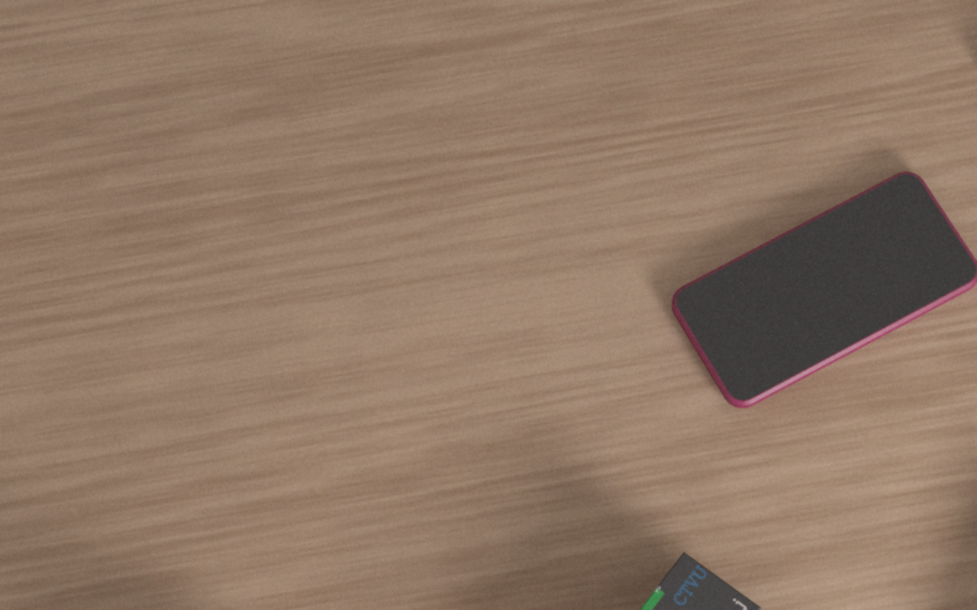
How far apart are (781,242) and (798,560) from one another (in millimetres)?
159

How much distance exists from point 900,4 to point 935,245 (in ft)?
0.45

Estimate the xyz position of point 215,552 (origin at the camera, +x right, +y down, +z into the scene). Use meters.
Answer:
(-0.131, 0.119, 1.165)

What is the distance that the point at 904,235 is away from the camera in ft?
3.92

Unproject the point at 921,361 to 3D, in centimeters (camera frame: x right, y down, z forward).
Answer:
(21.1, 2.7, 118.1)

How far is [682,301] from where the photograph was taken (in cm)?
118.9

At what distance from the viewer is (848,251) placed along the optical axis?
47.01 inches

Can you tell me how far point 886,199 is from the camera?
1.20 metres

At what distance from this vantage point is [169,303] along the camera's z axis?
121.0 centimetres

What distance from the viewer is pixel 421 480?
3.846 feet

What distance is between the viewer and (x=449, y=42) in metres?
1.25

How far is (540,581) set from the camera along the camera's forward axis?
1.15 meters

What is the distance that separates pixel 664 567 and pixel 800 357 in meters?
0.12

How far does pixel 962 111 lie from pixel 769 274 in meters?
0.14
